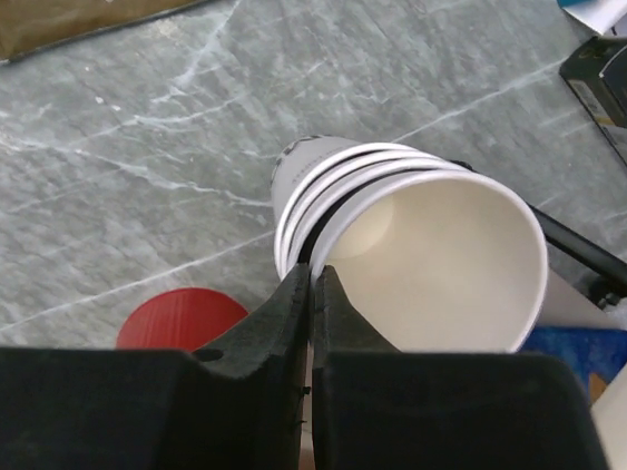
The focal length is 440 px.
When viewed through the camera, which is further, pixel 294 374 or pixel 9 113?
pixel 9 113

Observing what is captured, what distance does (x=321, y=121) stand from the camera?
316mm

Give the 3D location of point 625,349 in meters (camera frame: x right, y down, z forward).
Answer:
(0.288, 0.106, 0.394)

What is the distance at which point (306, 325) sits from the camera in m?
0.109

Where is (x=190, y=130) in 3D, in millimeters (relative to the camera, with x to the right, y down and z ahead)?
(-83, -71, 297)

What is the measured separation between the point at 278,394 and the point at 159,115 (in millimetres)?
265

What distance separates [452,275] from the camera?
0.602 feet

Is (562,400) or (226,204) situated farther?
(226,204)

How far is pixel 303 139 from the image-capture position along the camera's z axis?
30.5cm

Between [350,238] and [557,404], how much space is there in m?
0.184

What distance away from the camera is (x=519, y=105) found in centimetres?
34.9

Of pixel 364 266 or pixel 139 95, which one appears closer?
pixel 364 266

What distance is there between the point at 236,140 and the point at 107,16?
0.105 meters

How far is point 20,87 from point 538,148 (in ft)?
1.261

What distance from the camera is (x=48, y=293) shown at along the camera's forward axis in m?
0.307

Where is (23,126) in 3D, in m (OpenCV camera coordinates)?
(-0.180, -0.067, 0.273)

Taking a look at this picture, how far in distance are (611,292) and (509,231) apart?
34.4 cm

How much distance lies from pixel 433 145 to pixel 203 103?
6.97 inches

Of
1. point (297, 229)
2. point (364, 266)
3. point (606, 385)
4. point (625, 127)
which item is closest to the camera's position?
point (297, 229)

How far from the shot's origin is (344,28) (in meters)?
0.299

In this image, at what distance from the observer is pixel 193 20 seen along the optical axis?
10.89 inches

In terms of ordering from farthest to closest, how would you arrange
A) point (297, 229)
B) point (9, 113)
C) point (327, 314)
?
point (9, 113)
point (297, 229)
point (327, 314)

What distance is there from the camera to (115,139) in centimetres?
28.8
